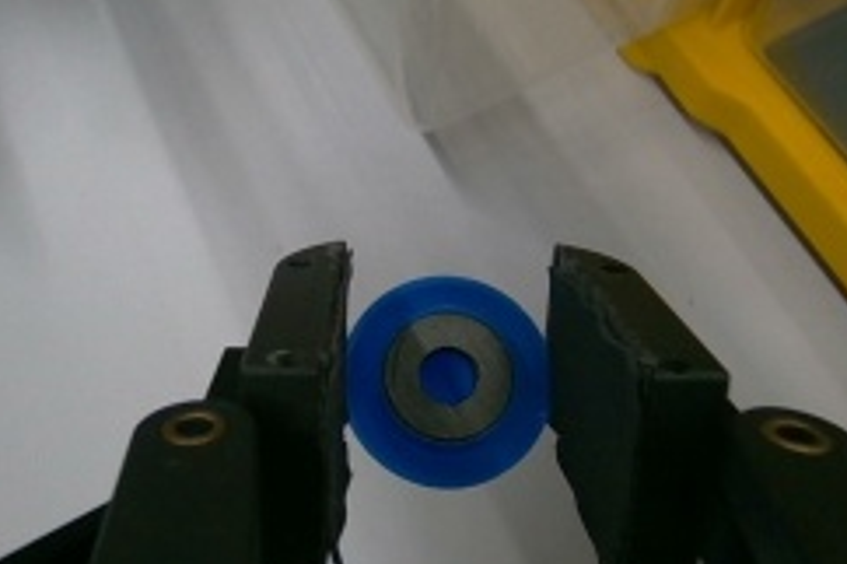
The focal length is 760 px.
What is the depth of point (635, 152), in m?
0.206
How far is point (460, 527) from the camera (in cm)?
17.0
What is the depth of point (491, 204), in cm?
20.1
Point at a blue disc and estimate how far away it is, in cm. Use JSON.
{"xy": [439, 460], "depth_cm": 8.7}
